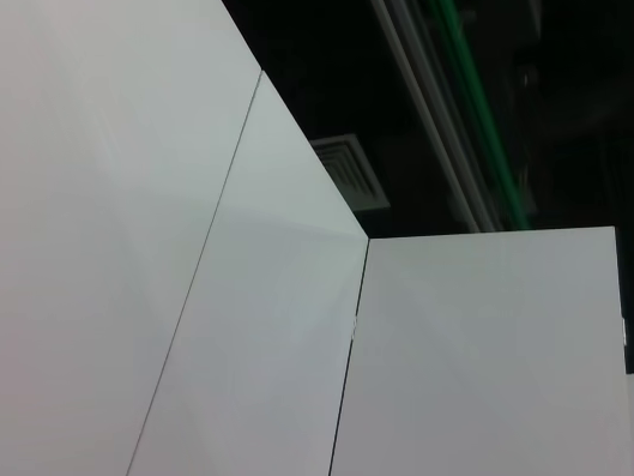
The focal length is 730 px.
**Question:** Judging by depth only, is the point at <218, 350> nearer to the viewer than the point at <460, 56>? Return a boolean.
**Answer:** true

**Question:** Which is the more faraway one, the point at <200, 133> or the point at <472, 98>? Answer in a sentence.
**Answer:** The point at <472, 98> is deeper.

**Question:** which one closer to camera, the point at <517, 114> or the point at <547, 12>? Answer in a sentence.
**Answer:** The point at <547, 12> is in front.

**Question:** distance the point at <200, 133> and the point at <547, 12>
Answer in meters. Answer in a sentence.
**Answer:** The distance is about 1.97 m.

